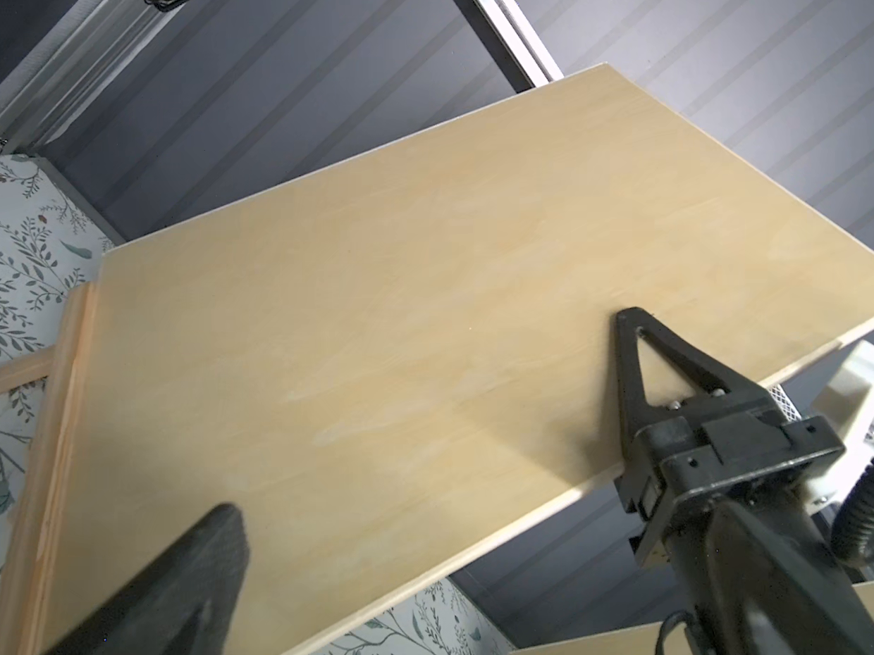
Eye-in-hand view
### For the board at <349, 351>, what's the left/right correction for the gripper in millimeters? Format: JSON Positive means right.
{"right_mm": -67}

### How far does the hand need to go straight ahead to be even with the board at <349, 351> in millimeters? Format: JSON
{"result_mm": 145}

